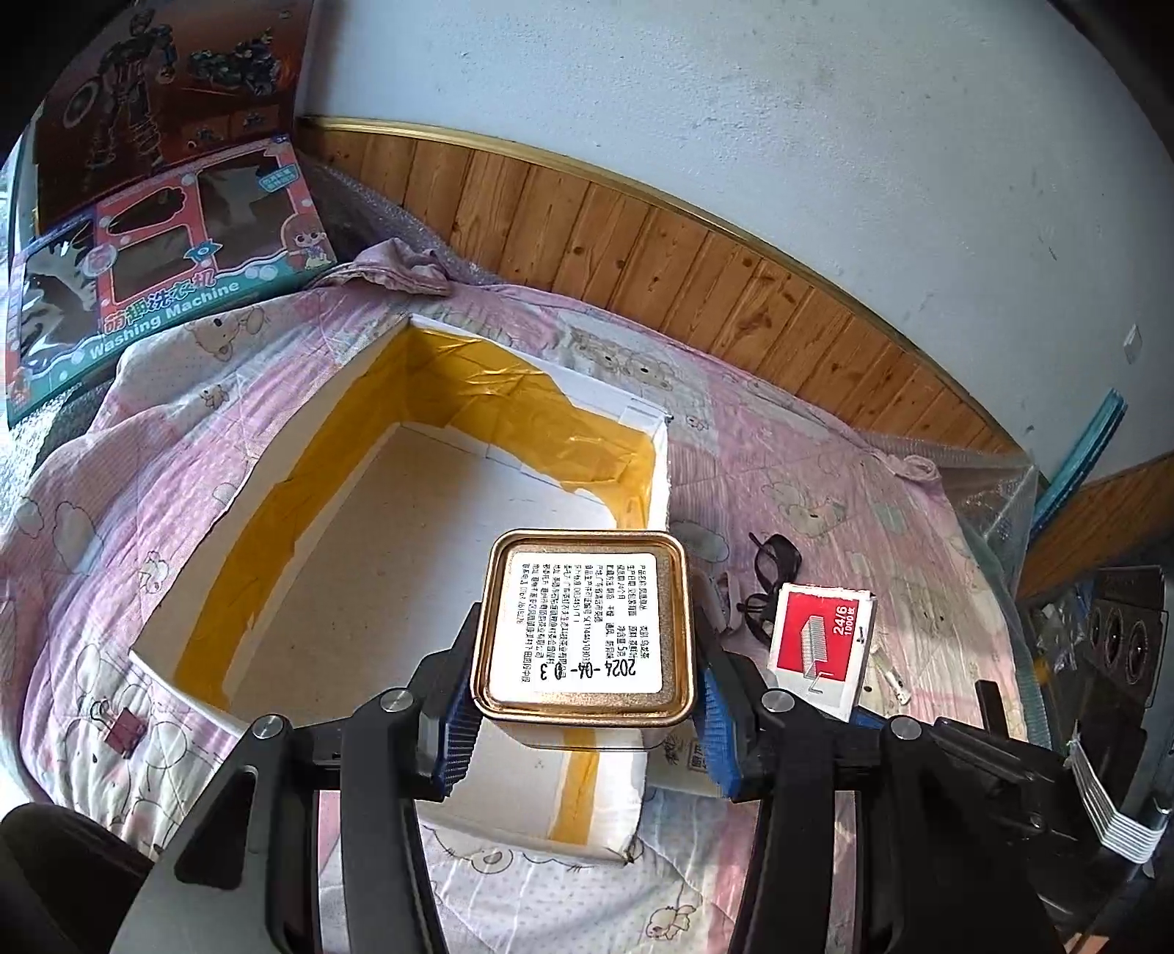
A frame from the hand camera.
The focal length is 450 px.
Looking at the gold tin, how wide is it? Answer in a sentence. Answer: The gold tin is approximately 4.6cm in width.
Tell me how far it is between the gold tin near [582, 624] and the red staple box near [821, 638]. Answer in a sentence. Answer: From the gold tin to the red staple box it is 9.8cm.
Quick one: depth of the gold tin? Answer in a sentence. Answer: From where the picture was taken, the gold tin is about 9.3cm away.
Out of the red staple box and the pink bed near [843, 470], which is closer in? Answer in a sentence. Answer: Comparing how far the red staple box and the pink bed are from the camera, the nearer is the red staple box.
